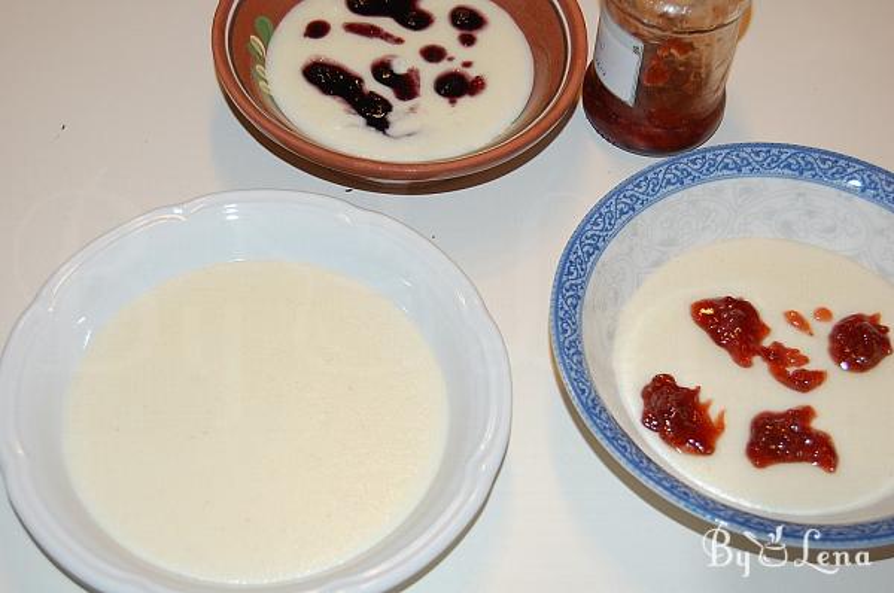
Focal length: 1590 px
> Longest side of the jam swirl located at (790, 440) — how long? Round it. Tell me briefly.
Roughly 0.04 m.
> How much distance lies between the jam swirl located at (790, 440) and the glass jar label located at (617, 58), point to point? Round it. Tell me briefly.
Somewhere around 0.19 m.
